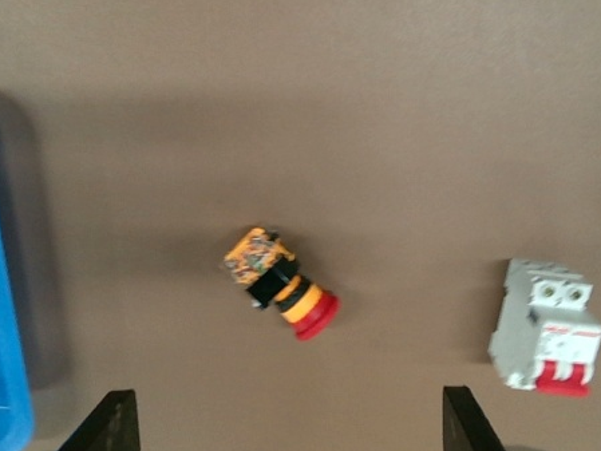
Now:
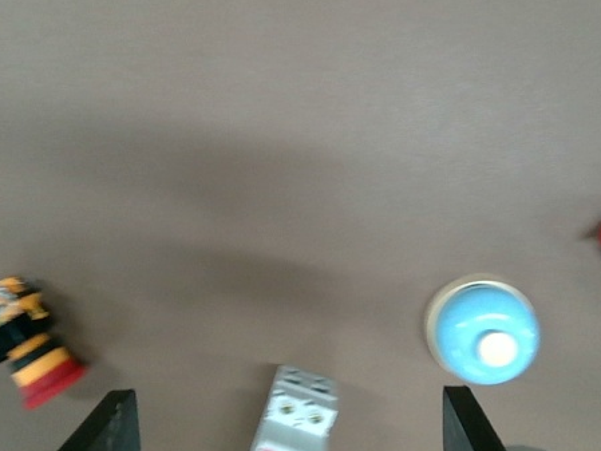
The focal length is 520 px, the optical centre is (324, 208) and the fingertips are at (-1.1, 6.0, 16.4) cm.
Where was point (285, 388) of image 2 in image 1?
[537, 275]
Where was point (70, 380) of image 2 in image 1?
[335, 309]
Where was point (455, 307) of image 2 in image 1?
out of view
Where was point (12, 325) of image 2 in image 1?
[276, 269]
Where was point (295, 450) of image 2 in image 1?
[574, 323]
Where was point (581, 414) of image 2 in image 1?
out of view
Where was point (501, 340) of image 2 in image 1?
out of view
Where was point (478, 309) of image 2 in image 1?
out of view
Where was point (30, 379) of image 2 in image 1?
[300, 315]
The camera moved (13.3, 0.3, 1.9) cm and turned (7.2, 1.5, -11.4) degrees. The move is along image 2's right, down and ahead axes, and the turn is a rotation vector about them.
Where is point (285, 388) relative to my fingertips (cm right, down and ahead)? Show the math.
Same point in image 1: (537, 275)
Lens distortion: small
With the camera's turn undone = (537, 275) rotated by (-7.2, -1.5, 11.4) degrees = (503, 382)
Disparity in x = 503 - 285 = 218 px
Pixels from centre = 503 - 324 = 179 px
Depth = (focal length * move right - pixels from centre * move ahead) / disparity = (520 * 13.3 - 179 * 1.9) / 218 = (6916 - 340.1) / 218 = 6575.9 / 218 = 30.2 cm
Right of the camera = (x - centre x) * depth / focal length = (285 - 324) * 30.2 / 520 = -2.3 cm
Down from the camera = (y - centre y) * depth / focal length = (388 - 208) * 30.2 / 520 = 10.5 cm
From the fingertips = (right, down, depth) - fingertips = (-2.3, 10.5, 30.2) - (-1.1, 6.0, 16.4) = (-1.2, 4.5, 13.8) cm
If I closed now, would that point be between the fingertips? no
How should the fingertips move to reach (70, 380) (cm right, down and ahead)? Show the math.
Same point in image 1: (335, 309)
Lens distortion: small
With the camera's turn undone = (335, 309) rotated by (-7.2, -1.5, 11.4) degrees = (294, 377)
Disparity in x = 294 - 70 = 224 px
Pixels from centre = 294 - 324 = -30 px
Depth = (focal length * move right - pixels from centre * move ahead) / disparity = (520 * 13.3 - (-30) * 1.9) / 224 = (6916 - (-57)) / 224 = 6973 / 224 = 31.1 cm
Right of the camera: about -15.4 cm
Down from the camera: about 10.5 cm
From the fingertips = (right, down, depth) - fingertips = (-15.4, 10.5, 31.1) - (-1.1, 6.0, 16.4) = (-14.3, 4.5, 14.7) cm
If I closed now, would that point be between the fingertips? no
